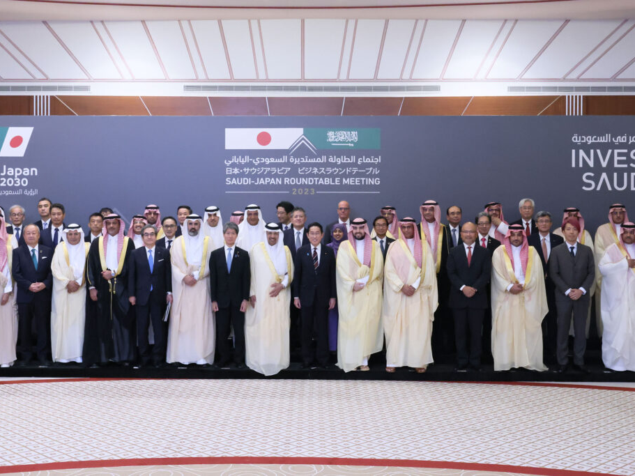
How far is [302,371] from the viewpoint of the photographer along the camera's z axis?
606 cm

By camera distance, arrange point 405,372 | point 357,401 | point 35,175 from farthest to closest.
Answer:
point 35,175, point 405,372, point 357,401

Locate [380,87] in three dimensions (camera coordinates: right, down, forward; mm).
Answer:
(855, -2054, 9217)

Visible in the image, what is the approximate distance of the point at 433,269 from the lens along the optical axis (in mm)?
6170

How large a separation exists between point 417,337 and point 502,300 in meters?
0.86

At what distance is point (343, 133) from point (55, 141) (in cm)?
333

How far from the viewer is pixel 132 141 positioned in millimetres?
7771

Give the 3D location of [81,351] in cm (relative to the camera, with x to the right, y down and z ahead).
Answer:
(-217, 105, 617)

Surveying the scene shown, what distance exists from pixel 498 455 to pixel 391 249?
2705 mm

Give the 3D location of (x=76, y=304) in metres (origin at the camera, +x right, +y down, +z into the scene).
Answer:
(-2.23, 0.62, 6.17)

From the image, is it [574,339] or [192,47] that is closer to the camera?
[574,339]

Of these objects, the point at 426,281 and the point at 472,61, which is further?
the point at 472,61

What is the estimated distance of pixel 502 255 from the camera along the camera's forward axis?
244 inches

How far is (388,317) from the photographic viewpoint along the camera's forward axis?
613cm

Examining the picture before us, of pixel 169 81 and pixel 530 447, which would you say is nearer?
pixel 530 447

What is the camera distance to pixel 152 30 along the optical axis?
29.8 ft

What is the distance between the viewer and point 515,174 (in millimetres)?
7720

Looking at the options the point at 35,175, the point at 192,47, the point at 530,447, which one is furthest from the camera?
the point at 192,47

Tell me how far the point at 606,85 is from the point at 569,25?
0.95 meters

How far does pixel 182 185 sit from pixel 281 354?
8.81 feet

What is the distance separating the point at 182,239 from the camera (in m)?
6.22

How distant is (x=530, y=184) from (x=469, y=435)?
168 inches

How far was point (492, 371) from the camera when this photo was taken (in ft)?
19.9
